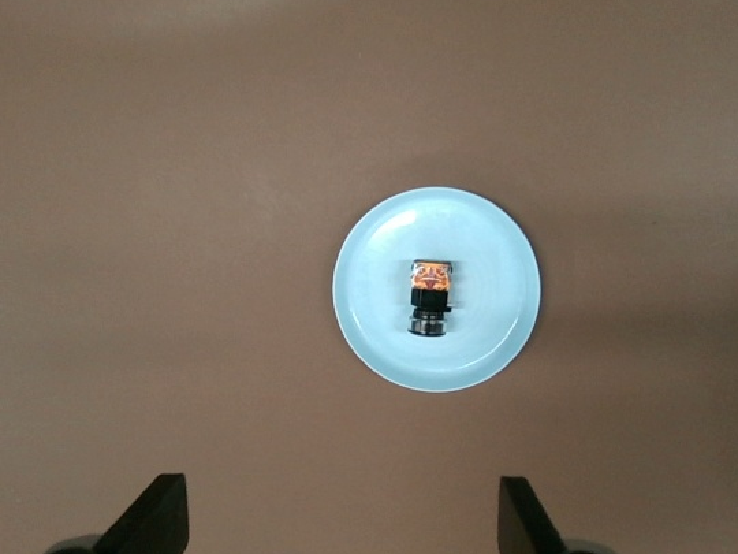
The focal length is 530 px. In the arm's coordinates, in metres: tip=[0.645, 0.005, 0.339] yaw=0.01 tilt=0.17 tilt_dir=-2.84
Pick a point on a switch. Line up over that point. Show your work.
Switch: pixel (428, 298)
Going straight down, the gripper lands at: (423, 326)
Offset right in the picture ≈ 0.004 m
Offset up in the picture ≈ 0.025 m
Picture right, in the arm's axes = (cos(yaw), sin(yaw)) = (cos(0.01), sin(0.01)) = (1.000, 0.010)
Picture up, in the arm's axes = (-sin(yaw), cos(yaw)) = (-0.010, 1.000)
Move = offset right × picture right + offset up × picture up = 0.004 × (1.000, 0.010) + 0.025 × (-0.010, 1.000) = (0.004, 0.025) m
Goal = tip + move = (0.645, 0.005) + (0.004, 0.025) = (0.649, 0.030) m
Distance to move = √(0.004² + 0.025²) = 0.025 m
Lined up before the move (within 0.02 m)? 0.025 ≥ 0.02, so no
